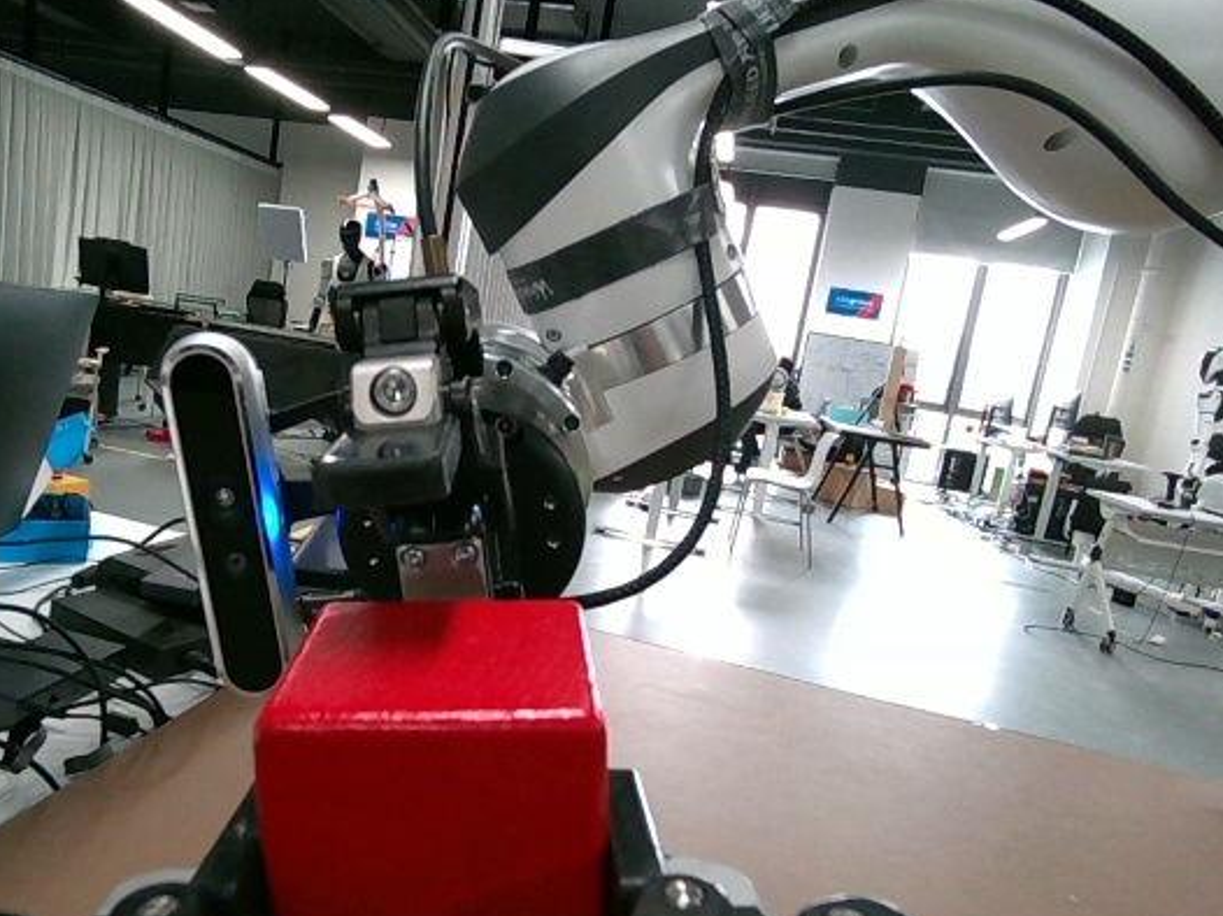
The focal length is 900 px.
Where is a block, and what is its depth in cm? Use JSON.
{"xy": [433, 803], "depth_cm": 12.6}
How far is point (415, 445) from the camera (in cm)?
15.8
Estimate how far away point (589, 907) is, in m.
0.13
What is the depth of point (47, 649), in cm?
84.9
